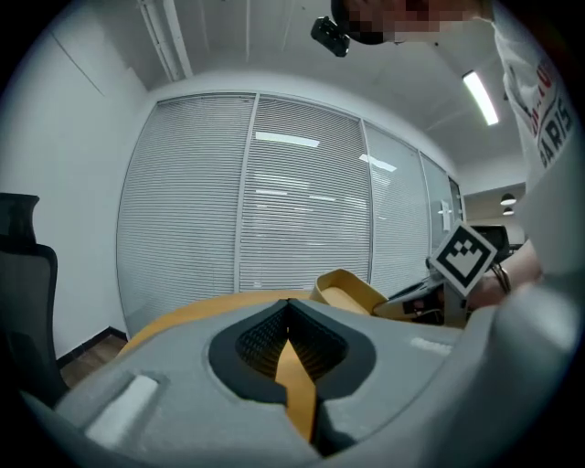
Give me the range from the camera to pixel (277, 113).
A) 32.8 cm
B) 98.6 cm
C) 56.9 cm
=> B)
Work out which of the container @ (344, 291) and pixel (235, 240) is closer to the camera.
A) the container @ (344, 291)
B) pixel (235, 240)
=> A)
Would pixel (388, 184) be farther from the viewpoint than pixel (215, 137)?
A) Yes
B) No
=> A)
